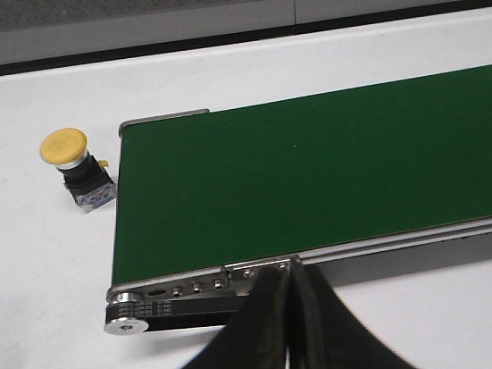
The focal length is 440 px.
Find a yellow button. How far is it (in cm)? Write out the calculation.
Location: (64, 146)
Opposite edges: (41, 146), (86, 146)
Size in pixels = 86 − 41 = 45 px
Physical size ≈ 3.7 cm
Depth = focal length × physical size ÷ size in pixels = 440 × 3.7 ÷ 45 = 36.2 cm
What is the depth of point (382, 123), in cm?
36.9
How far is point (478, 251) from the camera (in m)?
0.37
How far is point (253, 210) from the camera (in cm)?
32.8
